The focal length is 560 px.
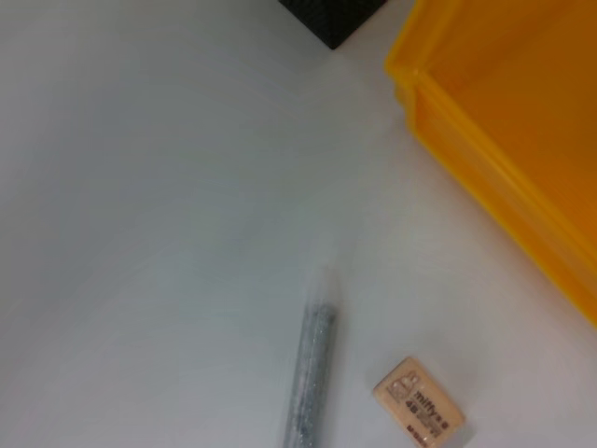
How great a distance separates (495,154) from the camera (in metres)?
0.193

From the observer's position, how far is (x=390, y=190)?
0.834ft

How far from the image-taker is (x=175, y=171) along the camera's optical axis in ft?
0.886

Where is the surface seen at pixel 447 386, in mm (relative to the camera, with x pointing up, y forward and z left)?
(-66, 233, -58)

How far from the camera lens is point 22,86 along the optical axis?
0.290m

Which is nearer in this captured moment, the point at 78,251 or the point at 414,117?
the point at 414,117

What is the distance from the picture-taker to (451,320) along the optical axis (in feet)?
0.785

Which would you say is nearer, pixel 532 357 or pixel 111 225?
pixel 532 357

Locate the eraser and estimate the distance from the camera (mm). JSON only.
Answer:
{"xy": [420, 402], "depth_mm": 225}

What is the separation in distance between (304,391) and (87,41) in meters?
0.205

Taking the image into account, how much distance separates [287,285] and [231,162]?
0.211 feet

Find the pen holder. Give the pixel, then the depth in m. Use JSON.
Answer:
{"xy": [336, 20], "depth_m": 0.249}

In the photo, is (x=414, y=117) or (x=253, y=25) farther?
(x=253, y=25)

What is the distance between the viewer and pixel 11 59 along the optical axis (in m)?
0.294

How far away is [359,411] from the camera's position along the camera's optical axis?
0.237 metres

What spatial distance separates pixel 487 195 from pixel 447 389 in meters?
0.081

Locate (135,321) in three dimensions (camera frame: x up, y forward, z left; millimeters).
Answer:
(-44, 257, 77)

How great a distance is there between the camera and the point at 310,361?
0.235 metres

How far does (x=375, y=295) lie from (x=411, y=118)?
7.8 cm
